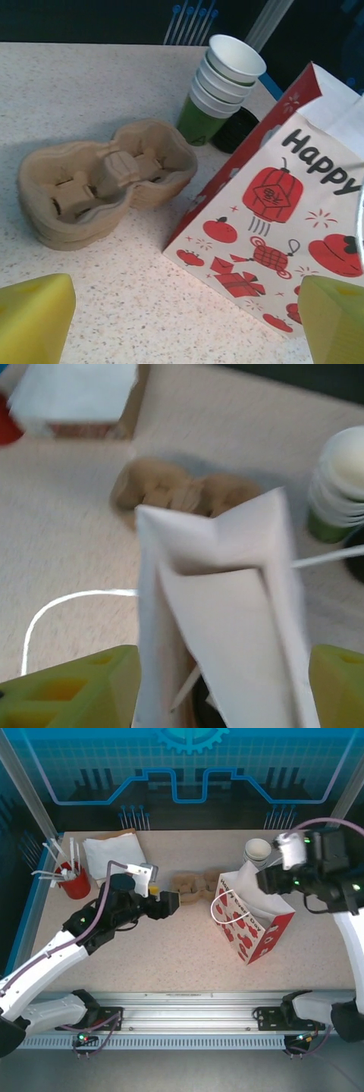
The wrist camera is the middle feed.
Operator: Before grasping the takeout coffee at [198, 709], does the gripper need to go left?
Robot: Yes.
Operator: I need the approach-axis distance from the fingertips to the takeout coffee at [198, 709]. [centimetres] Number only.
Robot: 12.6
